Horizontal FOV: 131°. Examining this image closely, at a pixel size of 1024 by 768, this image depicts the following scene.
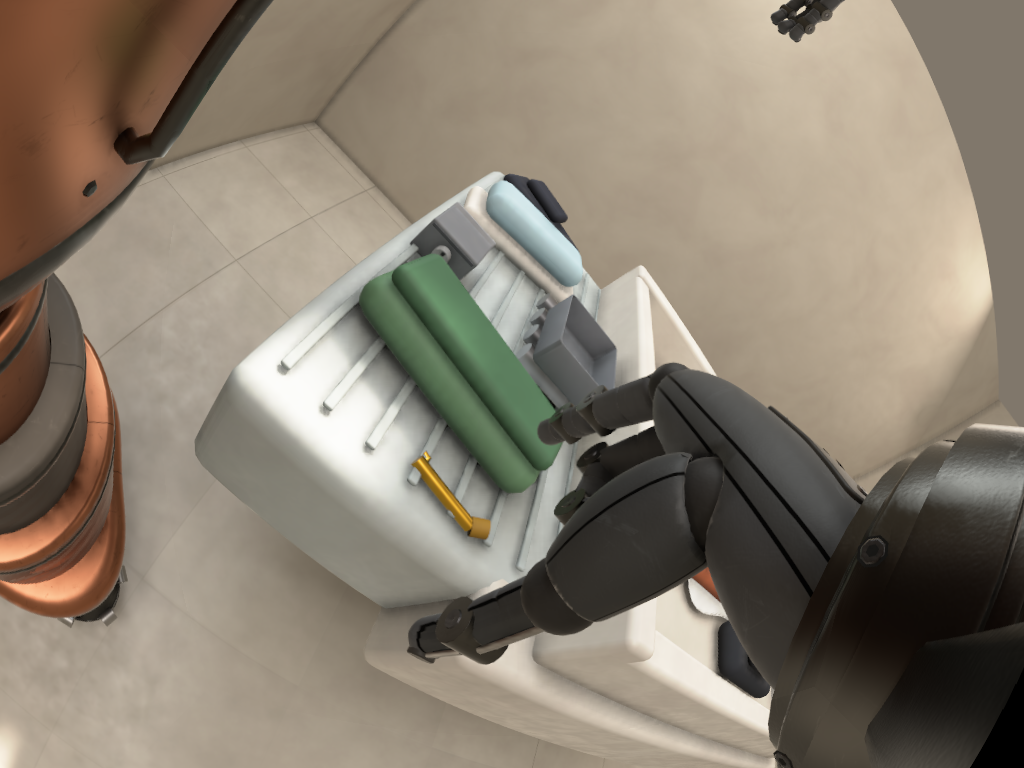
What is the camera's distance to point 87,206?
111 millimetres

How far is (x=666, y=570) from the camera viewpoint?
0.07 meters

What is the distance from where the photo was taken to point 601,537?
0.257 feet

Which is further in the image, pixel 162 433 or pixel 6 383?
pixel 162 433

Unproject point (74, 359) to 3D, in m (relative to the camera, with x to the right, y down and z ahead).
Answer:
(-0.461, -0.026, 0.311)

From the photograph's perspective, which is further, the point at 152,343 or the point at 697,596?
the point at 152,343

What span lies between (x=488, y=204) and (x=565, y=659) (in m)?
0.70

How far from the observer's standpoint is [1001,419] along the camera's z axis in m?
1.63

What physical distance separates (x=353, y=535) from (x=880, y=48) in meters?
2.42

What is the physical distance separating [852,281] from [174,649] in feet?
9.32

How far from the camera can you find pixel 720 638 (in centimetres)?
74.2

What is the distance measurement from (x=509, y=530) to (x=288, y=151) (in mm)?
1923

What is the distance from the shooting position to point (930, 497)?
32mm

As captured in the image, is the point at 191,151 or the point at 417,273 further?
the point at 191,151

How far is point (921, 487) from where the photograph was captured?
3.6 cm

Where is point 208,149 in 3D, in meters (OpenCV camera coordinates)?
(-1.170, -0.904, 1.282)

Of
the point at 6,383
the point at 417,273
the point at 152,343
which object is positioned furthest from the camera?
the point at 152,343

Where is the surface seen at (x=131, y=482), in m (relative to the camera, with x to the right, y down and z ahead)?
(-0.883, 0.229, 0.758)

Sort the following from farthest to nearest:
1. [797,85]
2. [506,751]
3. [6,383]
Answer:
[797,85]
[506,751]
[6,383]

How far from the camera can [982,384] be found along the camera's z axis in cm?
171.0

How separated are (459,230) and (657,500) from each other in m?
0.59

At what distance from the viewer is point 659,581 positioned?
0.07 meters

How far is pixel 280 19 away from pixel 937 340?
333.6 cm
